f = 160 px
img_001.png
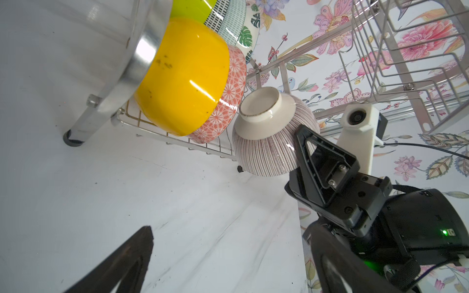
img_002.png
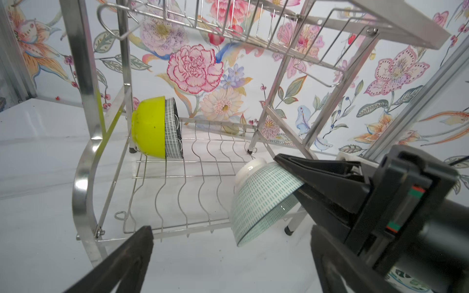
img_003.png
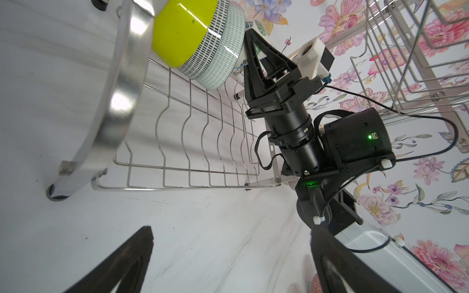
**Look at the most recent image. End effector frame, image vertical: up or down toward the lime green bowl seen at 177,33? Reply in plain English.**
Needs to go up.

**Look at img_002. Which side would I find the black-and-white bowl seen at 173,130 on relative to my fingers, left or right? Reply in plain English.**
Looks like left.

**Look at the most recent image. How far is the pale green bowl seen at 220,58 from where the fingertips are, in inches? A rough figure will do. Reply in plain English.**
About 7 inches straight-line.

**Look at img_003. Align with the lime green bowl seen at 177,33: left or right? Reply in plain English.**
Looks like left.

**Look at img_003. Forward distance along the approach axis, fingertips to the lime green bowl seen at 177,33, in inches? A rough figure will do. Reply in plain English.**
5 inches or so.

